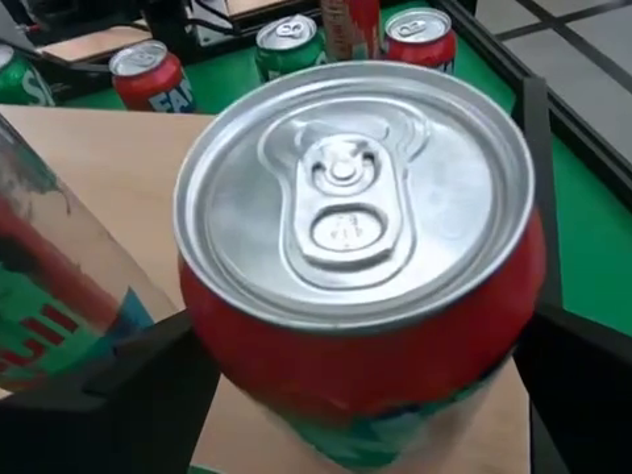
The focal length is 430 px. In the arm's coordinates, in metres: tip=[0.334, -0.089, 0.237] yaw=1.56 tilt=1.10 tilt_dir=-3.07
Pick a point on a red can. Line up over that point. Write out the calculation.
Red can: at (361, 232)
Spot straight below the gripper: (363, 311)
Offset right in the image ≈ 0.002 m
Offset up in the image ≈ -0.018 m, after correcting for the viewing angle (in raw pixels, the point is above the landing spot)
Image right, in the arm's axes = (cos(yaw), sin(yaw)) = (cos(1.56), sin(1.56)) = (0.011, 1.000)
Image up, in the arm's axes = (-sin(yaw), cos(yaw)) = (-1.000, 0.011)
Move = offset right × image right + offset up × image up = 0.002 × (0.011, 1.000) + (-0.018) × (-1.000, 0.011) = (0.018, 0.002) m
Target = tip + move = (0.334, -0.089) + (0.018, 0.002) = (0.352, -0.087) m
Length of the move = √(0.018² + 0.002²) = 0.018 m
Already lined up (within 0.02 m)? 0.018 < 0.02, so yes
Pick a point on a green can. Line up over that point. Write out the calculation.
Green can: at (290, 41)
Spot straight below the gripper: (363, 311)
Offset right in the image ≈ -0.049 m
Offset up in the image ≈ 0.309 m
Image right, in the arm's axes = (cos(yaw), sin(yaw)) = (cos(1.56), sin(1.56)) = (0.011, 1.000)
Image up, in the arm's axes = (-sin(yaw), cos(yaw)) = (-1.000, 0.011)
Move = offset right × image right + offset up × image up = -0.049 × (0.011, 1.000) + 0.309 × (-1.000, 0.011) = (-0.310, -0.046) m
Target = tip + move = (0.334, -0.089) + (-0.310, -0.046) = (0.024, -0.135) m
Length of the move = √((-0.310)² + (-0.046)²) = 0.313 m
Already lined up (within 0.02 m)? 0.313 ≥ 0.02, so no
